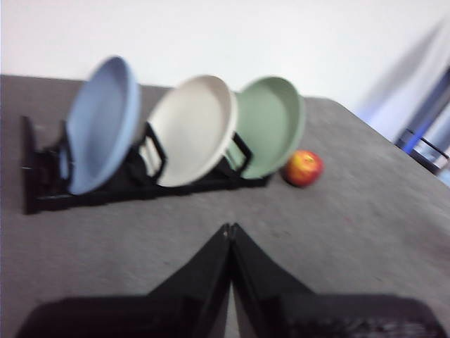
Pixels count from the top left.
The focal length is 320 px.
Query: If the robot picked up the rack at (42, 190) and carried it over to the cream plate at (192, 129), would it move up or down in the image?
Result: up
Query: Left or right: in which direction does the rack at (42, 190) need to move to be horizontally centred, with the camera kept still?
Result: right
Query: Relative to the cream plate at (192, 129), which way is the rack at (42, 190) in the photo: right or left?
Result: left
